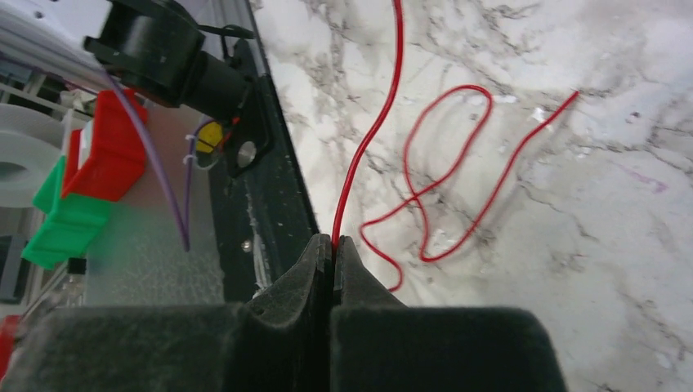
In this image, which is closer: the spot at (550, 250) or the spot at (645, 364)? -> Should be the spot at (645, 364).
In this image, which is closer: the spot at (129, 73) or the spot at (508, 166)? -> Should be the spot at (508, 166).
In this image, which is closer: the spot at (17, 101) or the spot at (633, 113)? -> Should be the spot at (633, 113).
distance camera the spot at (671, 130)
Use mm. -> About 166 millimetres from the camera.
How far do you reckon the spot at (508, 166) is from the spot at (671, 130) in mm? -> My estimate is 74 millimetres.
